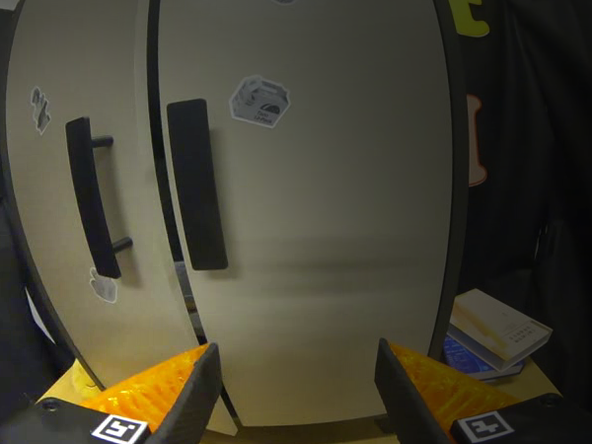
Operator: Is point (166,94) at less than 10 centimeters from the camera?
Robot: Nope
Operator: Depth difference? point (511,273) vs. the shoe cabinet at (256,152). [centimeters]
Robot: Approximately 59.7 centimeters
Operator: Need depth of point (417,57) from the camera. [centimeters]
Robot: Approximately 21.0 centimeters
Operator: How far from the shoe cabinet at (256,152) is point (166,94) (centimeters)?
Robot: Approximately 8.5 centimeters
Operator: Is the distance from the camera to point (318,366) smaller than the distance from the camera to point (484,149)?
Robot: Yep
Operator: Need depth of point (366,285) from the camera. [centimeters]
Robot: Approximately 27.1 centimeters
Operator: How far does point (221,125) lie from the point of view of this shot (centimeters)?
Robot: Approximately 21.2 centimeters
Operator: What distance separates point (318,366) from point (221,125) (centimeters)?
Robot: Approximately 27.7 centimeters
